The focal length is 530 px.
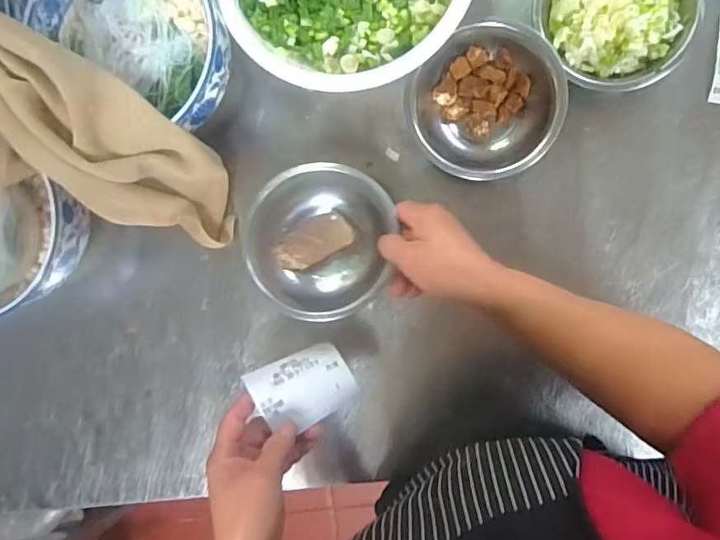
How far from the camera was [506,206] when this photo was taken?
0.475m

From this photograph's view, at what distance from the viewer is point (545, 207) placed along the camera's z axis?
0.457m

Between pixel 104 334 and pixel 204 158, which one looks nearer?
pixel 204 158

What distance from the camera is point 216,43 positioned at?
17.63 inches

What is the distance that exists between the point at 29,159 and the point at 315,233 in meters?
0.230

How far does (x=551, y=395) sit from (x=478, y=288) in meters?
0.153

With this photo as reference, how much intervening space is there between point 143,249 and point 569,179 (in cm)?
41.2

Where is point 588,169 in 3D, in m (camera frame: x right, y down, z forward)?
(0.201, -0.088, 0.442)

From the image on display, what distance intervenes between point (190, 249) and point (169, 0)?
22.1 centimetres

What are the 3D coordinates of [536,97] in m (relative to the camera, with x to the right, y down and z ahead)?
(0.155, -0.150, 0.441)

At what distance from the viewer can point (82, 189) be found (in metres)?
0.473

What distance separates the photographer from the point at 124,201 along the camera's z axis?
0.494m

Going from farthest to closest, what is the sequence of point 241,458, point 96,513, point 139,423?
point 96,513, point 139,423, point 241,458

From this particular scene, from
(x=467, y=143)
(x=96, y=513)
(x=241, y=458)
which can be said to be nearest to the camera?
(x=241, y=458)

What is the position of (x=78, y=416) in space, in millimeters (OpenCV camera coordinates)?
(-277, 145, 574)

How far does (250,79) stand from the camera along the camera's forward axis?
537mm

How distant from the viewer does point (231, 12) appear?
1.484 ft

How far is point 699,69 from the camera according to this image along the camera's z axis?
414mm

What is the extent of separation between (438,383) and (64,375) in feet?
1.239

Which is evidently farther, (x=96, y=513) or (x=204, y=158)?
(x=96, y=513)

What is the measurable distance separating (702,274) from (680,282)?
0.019 m

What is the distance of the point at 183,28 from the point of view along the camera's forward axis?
0.462 m
